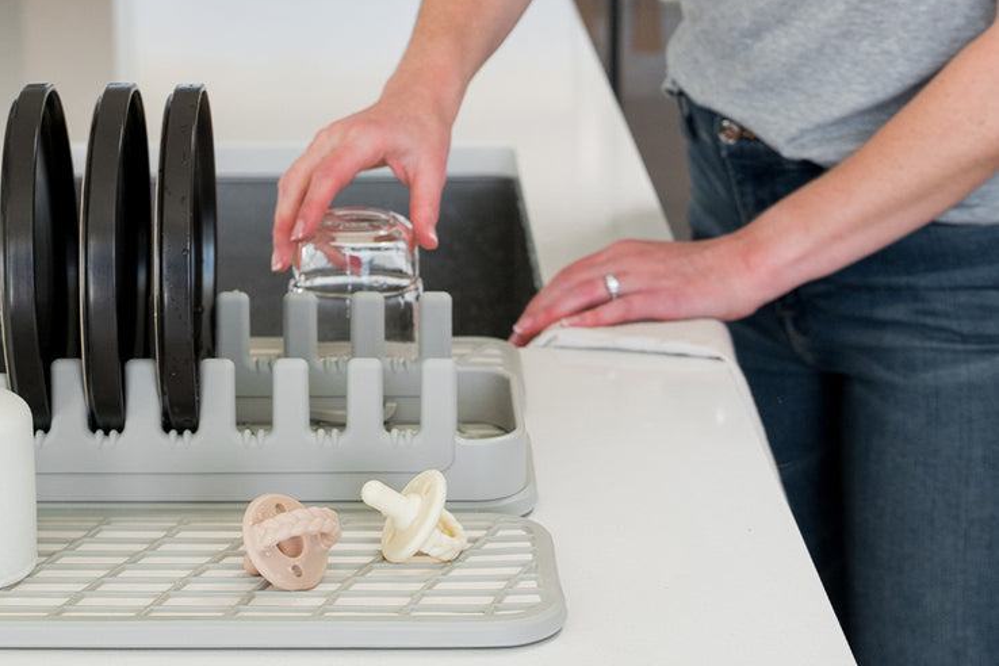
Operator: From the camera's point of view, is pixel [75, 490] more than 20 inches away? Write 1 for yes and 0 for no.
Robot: 1
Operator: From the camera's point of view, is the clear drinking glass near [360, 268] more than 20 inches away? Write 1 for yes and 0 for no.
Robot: 1
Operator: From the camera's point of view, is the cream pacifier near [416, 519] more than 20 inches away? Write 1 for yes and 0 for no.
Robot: 1
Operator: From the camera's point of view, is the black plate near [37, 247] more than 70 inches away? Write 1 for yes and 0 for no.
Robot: 0
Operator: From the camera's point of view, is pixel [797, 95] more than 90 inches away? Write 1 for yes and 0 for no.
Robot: 0
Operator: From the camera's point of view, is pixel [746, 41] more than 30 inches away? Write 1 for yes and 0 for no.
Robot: 1
